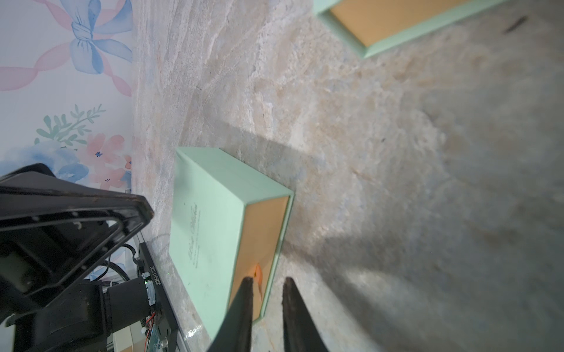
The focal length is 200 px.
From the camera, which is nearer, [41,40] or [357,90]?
[357,90]

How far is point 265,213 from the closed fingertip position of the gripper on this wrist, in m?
0.034

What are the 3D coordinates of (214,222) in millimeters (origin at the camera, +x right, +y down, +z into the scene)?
(-31, 24, 110)

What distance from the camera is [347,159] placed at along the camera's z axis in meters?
0.090

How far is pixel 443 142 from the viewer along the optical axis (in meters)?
0.066

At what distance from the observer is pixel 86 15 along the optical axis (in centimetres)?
40.9

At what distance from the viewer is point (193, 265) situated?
5.34 inches

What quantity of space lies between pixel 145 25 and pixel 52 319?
415 millimetres

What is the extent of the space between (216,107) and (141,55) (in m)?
0.299

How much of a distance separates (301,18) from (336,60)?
0.034 metres

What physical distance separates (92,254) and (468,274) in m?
0.182

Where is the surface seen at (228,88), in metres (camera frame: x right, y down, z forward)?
(-0.033, -0.066, 0.159)

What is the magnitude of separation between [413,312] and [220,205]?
0.304 ft

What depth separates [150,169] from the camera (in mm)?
344

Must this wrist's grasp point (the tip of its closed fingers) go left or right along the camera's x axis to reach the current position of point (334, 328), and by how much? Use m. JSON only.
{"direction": "right", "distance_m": 0.032}

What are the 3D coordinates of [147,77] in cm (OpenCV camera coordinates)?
(-20.4, -15.5, 33.1)

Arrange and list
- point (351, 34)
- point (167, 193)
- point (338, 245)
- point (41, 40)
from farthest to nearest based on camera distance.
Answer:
point (41, 40) > point (167, 193) > point (338, 245) > point (351, 34)

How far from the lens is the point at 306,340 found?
6.0 centimetres

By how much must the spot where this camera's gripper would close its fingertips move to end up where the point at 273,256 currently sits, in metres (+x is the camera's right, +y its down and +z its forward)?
(0.002, -0.005, 0.025)

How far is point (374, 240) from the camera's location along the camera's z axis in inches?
3.27

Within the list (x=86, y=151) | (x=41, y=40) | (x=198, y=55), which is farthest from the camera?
(x=86, y=151)

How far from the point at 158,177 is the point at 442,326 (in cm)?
33.8

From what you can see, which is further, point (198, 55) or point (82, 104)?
point (82, 104)

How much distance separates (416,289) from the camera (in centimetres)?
7.3

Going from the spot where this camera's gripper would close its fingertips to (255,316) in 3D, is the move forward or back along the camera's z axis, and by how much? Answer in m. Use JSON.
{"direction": "forward", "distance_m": 0.039}

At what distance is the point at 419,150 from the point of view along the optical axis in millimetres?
71

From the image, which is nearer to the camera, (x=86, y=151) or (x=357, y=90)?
(x=357, y=90)
